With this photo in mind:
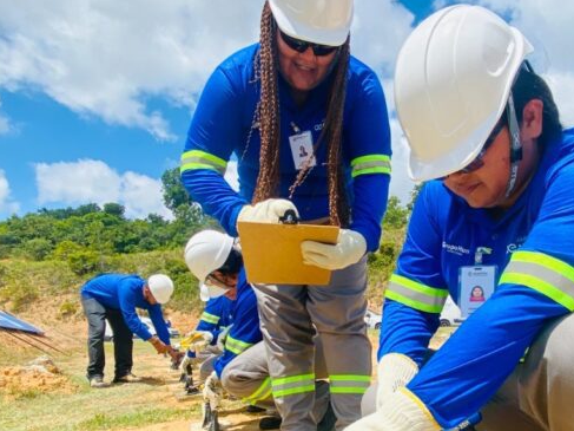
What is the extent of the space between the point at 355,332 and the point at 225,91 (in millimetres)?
1145

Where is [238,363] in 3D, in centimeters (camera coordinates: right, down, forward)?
(-28, 88, 372)

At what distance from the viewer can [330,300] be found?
258 cm

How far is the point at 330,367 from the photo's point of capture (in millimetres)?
2615

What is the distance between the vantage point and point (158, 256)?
2858 cm

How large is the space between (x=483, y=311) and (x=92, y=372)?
7.50m

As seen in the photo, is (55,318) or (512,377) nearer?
(512,377)

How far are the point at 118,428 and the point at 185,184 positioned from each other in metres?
2.07

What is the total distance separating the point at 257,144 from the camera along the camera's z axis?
282 centimetres

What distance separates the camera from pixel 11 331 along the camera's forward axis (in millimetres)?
14736

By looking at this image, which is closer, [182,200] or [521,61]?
[521,61]

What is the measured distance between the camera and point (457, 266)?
1852mm

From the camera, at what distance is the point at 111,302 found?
858 centimetres

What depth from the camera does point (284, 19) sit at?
8.17 feet

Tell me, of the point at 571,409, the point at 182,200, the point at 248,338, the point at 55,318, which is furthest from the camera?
the point at 182,200

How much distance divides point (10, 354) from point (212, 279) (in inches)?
394

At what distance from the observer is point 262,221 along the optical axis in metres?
2.23

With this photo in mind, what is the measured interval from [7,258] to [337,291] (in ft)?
141

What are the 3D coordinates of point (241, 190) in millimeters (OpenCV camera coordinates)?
(-206, -109, 3013)

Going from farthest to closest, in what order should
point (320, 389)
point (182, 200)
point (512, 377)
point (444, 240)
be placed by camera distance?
point (182, 200) > point (320, 389) > point (444, 240) > point (512, 377)

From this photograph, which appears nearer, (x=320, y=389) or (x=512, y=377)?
(x=512, y=377)

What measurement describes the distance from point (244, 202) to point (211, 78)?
533 mm

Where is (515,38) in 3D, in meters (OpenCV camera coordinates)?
(0.61, -0.46, 1.65)
